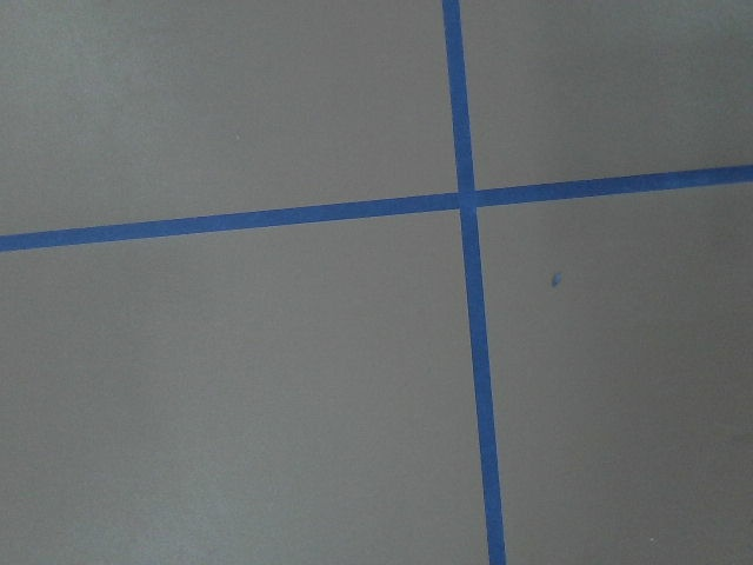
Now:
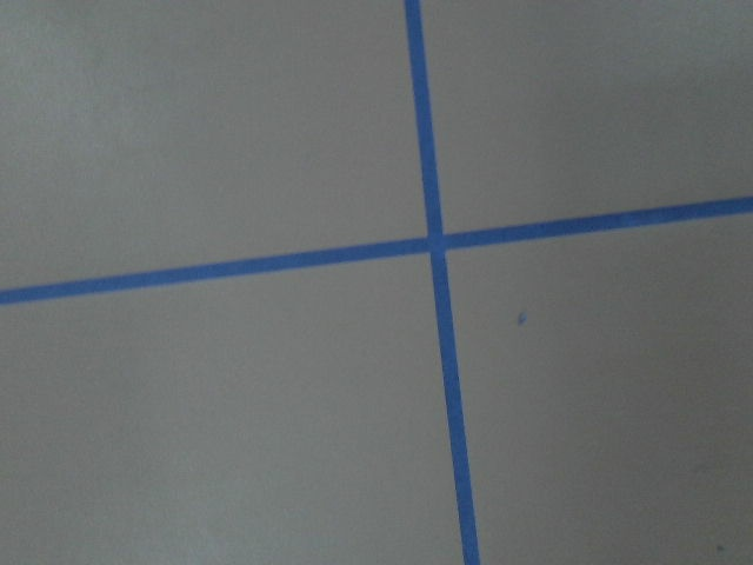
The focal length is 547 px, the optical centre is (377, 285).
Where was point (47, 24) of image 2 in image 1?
out of view
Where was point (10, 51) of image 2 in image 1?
out of view
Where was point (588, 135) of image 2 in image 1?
out of view
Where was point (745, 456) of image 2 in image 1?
out of view
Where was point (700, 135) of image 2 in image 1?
out of view
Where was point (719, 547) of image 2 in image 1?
out of view
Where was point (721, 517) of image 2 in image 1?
out of view
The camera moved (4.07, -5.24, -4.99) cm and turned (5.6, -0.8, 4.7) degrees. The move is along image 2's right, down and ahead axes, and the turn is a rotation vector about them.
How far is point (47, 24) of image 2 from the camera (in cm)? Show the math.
Same point in image 1: out of view, so can't triangulate
Depth by eye ≈ 37.3 cm
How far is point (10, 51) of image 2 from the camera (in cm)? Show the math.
Same point in image 1: out of view, so can't triangulate
Depth by eye ≈ 37.4 cm
